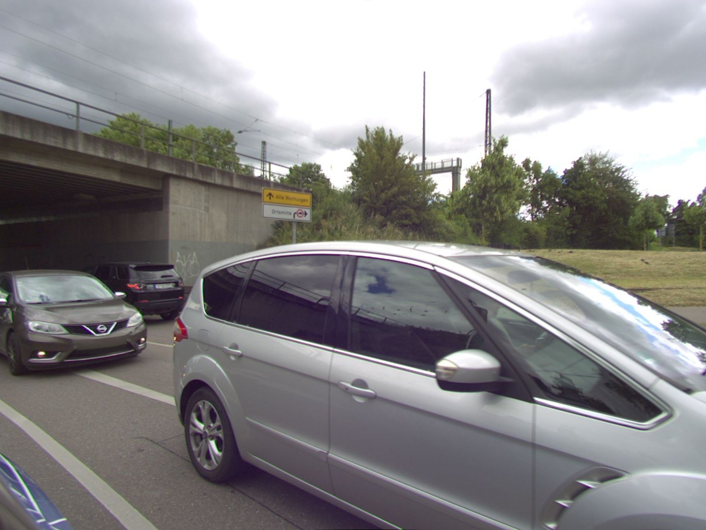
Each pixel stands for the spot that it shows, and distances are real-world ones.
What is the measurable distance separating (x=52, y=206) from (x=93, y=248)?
4526 millimetres

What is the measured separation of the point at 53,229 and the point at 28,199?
6.41 ft

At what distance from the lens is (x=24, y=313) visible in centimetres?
671

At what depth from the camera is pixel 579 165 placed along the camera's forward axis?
53.2 meters

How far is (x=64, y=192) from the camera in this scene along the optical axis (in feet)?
64.5

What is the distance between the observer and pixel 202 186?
66.0 ft

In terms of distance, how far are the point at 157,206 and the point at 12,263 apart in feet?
41.5

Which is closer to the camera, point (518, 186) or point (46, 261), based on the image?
point (518, 186)

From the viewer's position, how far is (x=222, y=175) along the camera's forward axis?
20.6 m

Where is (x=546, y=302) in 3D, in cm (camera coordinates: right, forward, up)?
(74, 165, -14)

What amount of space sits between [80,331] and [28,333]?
631 mm

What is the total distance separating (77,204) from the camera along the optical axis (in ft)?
73.5

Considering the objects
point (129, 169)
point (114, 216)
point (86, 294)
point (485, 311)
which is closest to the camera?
point (485, 311)

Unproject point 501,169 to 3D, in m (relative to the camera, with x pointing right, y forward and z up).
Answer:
(6.21, 18.14, 3.88)

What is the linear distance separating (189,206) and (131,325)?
13036 mm

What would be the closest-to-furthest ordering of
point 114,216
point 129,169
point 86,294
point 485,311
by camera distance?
point 485,311
point 86,294
point 129,169
point 114,216

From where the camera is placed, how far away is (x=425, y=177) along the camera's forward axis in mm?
28352

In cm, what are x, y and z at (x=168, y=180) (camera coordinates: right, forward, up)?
(-767, 1873, 342)

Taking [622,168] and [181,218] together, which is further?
[622,168]

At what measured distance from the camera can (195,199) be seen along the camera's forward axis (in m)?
19.8

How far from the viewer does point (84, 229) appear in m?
21.9

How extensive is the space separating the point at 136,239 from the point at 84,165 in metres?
4.21

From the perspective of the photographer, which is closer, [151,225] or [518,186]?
[518,186]
